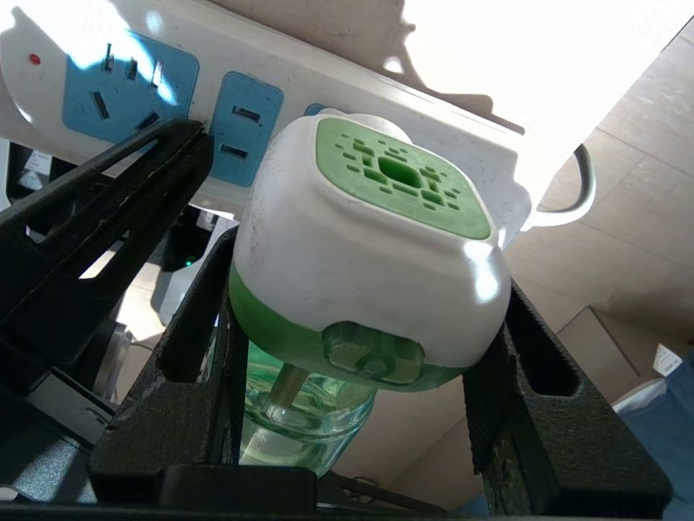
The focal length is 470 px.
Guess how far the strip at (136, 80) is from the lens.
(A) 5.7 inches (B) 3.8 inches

(A)

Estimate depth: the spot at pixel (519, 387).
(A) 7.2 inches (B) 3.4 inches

(B)

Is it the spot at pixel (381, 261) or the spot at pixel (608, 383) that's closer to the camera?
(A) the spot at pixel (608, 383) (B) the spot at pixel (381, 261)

(B)

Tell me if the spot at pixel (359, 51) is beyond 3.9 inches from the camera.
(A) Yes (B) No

(A)

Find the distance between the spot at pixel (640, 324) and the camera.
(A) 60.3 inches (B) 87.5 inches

(A)

